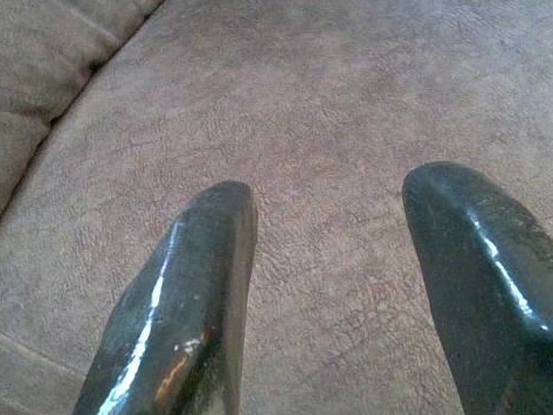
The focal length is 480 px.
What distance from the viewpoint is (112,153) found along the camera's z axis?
10.81 inches

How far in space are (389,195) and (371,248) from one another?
30 millimetres

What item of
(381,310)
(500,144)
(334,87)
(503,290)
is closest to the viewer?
(503,290)

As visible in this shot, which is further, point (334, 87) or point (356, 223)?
point (334, 87)

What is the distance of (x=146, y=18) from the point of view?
0.382 metres

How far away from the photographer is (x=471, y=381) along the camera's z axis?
74 mm

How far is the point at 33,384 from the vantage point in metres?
0.247

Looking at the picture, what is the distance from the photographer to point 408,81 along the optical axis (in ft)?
0.927

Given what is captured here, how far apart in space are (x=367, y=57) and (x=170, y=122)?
0.131 meters

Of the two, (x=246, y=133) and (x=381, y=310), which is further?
(x=246, y=133)

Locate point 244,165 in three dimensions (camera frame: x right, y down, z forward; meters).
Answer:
(-0.018, -0.023, 0.259)

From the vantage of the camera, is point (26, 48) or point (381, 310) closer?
point (381, 310)

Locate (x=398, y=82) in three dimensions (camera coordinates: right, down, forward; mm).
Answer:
(72, -75, 283)

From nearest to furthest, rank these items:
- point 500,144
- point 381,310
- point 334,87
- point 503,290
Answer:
point 503,290
point 381,310
point 500,144
point 334,87

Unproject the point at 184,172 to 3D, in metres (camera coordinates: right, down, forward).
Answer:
(-0.052, -0.020, 0.261)

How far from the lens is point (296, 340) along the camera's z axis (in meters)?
0.222

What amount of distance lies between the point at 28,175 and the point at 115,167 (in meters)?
0.054

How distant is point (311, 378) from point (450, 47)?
219 mm

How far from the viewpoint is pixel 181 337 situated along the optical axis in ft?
0.186

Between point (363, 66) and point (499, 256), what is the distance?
0.818ft

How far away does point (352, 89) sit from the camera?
0.282 meters

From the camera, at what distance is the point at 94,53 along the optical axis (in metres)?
0.325

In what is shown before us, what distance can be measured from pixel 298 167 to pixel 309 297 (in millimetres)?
70
